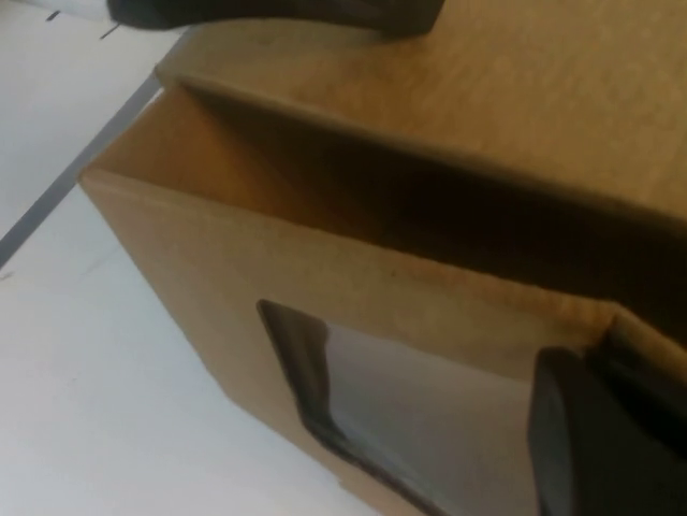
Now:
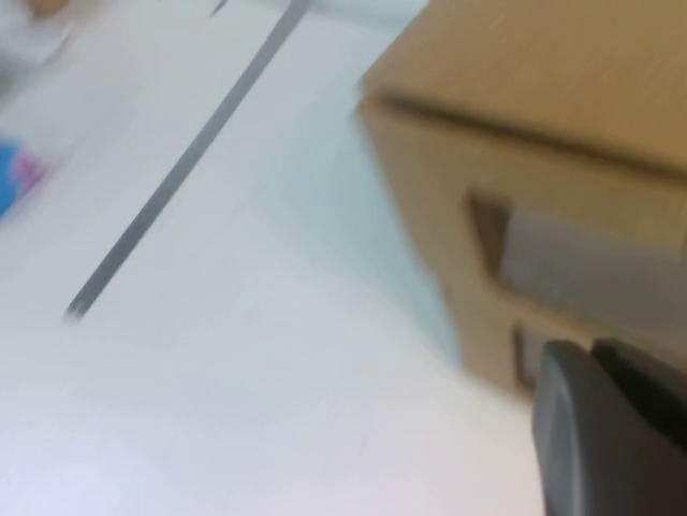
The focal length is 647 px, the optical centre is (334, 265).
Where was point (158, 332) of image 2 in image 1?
out of view
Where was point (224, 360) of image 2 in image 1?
[40, 462]
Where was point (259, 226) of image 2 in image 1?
[104, 286]
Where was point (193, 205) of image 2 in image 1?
[26, 261]
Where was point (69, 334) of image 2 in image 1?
out of view
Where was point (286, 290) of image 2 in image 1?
[129, 367]
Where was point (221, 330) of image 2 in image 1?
[40, 421]
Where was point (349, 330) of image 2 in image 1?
[204, 419]
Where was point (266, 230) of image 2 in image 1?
[112, 292]
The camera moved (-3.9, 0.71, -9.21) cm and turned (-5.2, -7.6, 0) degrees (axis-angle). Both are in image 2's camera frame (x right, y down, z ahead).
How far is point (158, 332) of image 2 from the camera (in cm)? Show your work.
Same point in image 1: out of view, so can't triangulate
Estimated depth ≈ 58.2 cm
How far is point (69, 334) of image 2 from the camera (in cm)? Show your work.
Same point in image 1: out of view, so can't triangulate
Estimated depth ≈ 61.4 cm
